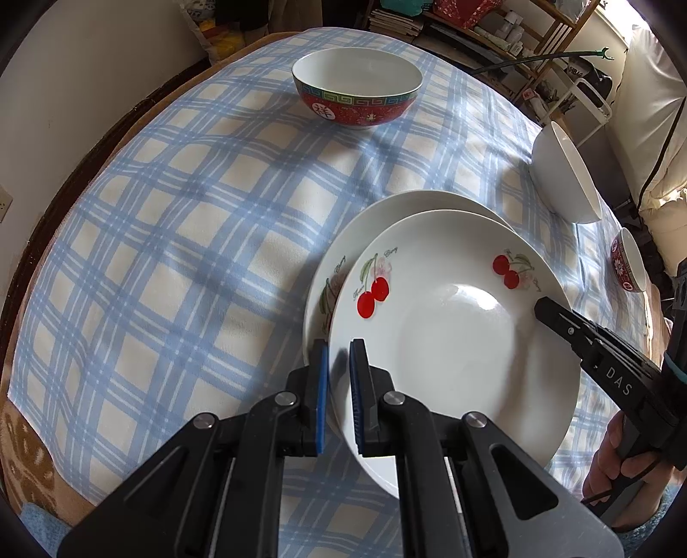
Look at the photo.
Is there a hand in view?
Yes, part of a hand is visible at the right.

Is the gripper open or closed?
Slightly open.

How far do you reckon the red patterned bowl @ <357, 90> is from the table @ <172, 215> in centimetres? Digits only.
19.6

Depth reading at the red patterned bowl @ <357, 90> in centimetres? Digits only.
20.5

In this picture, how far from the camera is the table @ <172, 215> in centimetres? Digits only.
15.3

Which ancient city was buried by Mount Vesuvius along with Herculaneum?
Pompeii was buried along with Herculaneum in AD 79.

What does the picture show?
A gripper reaches toward stacked white plates on a cloth-covered table with some bowls, while a hand holds another black device at the right.

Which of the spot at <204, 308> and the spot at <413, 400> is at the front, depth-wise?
spot at <413, 400>

